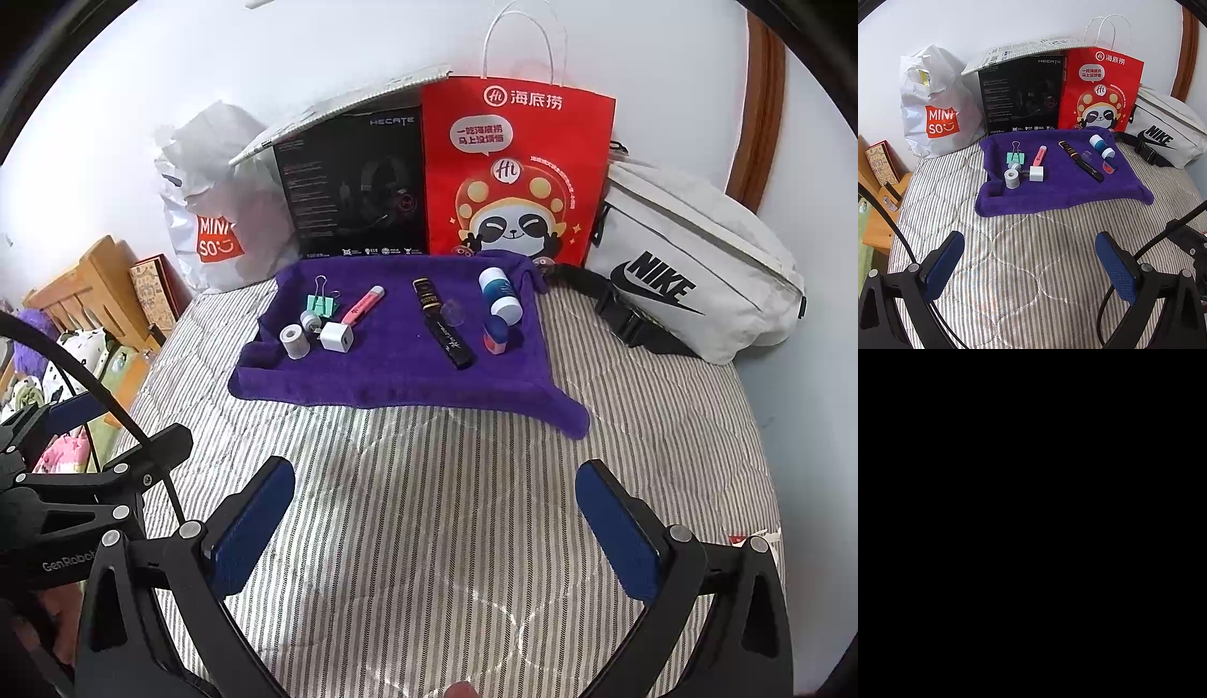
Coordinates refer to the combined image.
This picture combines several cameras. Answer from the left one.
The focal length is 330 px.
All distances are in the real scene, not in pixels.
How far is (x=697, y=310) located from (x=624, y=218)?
0.504 ft

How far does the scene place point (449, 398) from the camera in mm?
314

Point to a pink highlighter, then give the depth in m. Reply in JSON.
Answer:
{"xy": [363, 304], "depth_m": 0.406}

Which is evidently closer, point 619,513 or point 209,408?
point 619,513

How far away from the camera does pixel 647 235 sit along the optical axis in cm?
33.1

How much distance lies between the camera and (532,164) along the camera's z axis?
337 millimetres

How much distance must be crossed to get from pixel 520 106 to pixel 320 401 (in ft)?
1.315

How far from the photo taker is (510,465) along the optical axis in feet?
0.939

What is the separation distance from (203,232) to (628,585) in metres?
0.568

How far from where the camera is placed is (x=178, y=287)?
68.5 centimetres

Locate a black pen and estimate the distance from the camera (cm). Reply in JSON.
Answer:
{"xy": [443, 325], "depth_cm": 37.8}

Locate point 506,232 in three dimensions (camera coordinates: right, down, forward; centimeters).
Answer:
(9.3, -17.6, 40.9)

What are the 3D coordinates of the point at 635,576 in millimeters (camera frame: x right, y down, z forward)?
(52, 55, 61)

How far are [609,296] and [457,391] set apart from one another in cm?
24.2

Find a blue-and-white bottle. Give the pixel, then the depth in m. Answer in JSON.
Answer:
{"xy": [500, 293], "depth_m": 0.375}

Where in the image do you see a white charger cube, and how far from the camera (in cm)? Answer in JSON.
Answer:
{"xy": [336, 339], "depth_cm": 35.5}

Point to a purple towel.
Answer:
(397, 376)

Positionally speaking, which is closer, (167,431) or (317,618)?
(167,431)

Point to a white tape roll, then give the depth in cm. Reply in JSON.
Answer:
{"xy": [293, 339], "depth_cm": 35.1}

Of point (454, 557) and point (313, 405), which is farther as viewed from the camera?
point (313, 405)

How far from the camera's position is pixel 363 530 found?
25.3cm

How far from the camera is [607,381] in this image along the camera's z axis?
337 mm

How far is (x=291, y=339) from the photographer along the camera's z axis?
35.1cm
